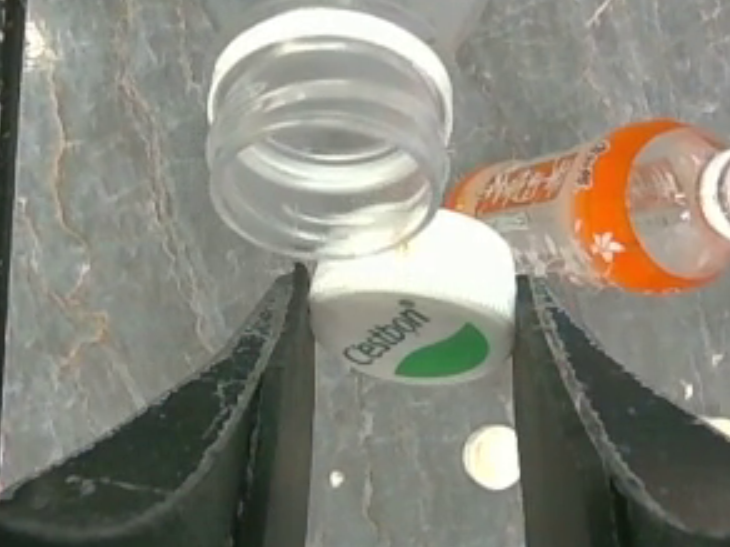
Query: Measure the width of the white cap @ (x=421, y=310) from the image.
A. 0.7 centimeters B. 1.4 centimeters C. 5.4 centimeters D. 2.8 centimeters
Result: D
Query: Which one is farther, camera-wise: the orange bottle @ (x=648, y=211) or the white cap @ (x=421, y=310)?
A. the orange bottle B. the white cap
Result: A
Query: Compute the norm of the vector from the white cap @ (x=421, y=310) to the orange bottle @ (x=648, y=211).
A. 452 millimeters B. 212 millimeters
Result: B
